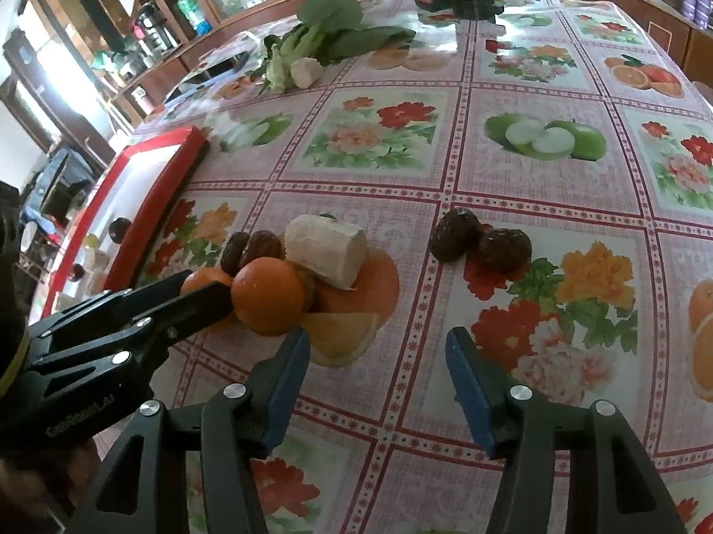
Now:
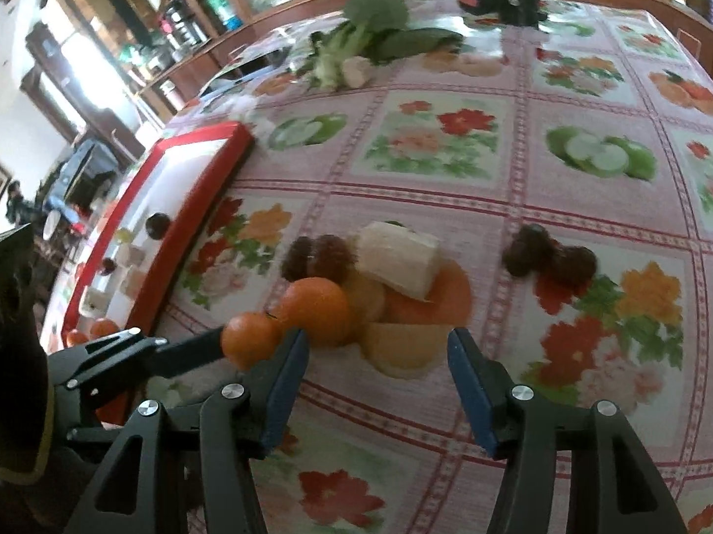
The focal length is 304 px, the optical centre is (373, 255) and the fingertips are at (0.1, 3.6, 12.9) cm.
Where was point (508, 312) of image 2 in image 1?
[435, 299]
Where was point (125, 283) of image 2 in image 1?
[90, 287]
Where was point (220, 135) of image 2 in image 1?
[177, 140]
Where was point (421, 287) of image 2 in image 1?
[342, 276]
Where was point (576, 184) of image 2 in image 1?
[515, 169]
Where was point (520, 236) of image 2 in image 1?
[445, 221]
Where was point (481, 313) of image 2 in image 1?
[408, 300]
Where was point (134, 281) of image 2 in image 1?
[97, 284]
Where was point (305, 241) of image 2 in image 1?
[240, 237]
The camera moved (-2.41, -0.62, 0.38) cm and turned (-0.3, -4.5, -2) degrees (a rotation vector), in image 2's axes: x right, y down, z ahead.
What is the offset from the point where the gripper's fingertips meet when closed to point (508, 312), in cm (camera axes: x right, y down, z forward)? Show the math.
Same point in image 1: (435, 299)
Lens distortion: too large to triangulate
Depth by eye ≈ 12.9 cm
Right of the camera ≈ 6.2 cm
Down from the camera ≈ 2.7 cm
From the fingertips = (right, down, depth) − fingertips = (6.2, 2.7, 12.9) − (0.1, 3.6, 12.9) = (6.1, -0.9, 0.0) cm
Would the fingertips close on that exact spot? no
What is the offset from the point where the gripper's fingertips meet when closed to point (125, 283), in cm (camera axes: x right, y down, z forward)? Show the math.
Same point in image 1: (90, 287)
Lens distortion: too large to triangulate
Depth by eye ≈ 19.6 cm
Right of the camera ≈ -21.3 cm
Down from the camera ≈ 2.5 cm
From the fingertips = (right, down, depth) − fingertips = (-21.3, 2.5, 19.6) − (0.1, 3.6, 12.9) = (-21.4, -1.1, 6.7) cm
Would the fingertips close on that exact spot? no
